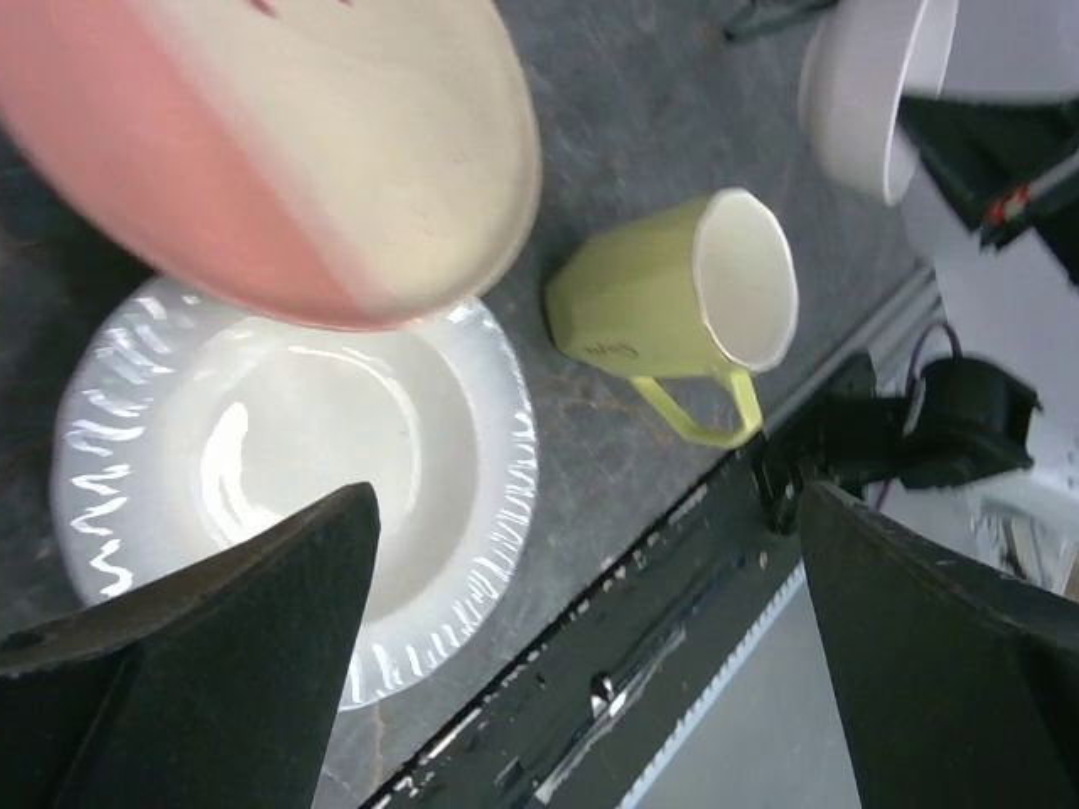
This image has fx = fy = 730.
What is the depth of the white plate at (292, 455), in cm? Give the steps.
Real size ≈ 18.0 cm
Edges: (51, 481), (531, 512)
Apparent size = sqrt((531 - 51)^2 + (512 - 481)^2) = 481 px
Distance = focal length * real size / apparent size = 730 * 18.0 / 481 = 27.3 cm
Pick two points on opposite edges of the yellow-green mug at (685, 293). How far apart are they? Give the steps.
Real size ≈ 10.5 cm
Edges: (602, 235), (781, 361)
Apparent size = sqrt((781 - 602)^2 + (361 - 235)^2) = 219 px
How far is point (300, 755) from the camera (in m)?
0.109
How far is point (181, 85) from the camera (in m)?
0.238
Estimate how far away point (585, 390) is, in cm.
41.3
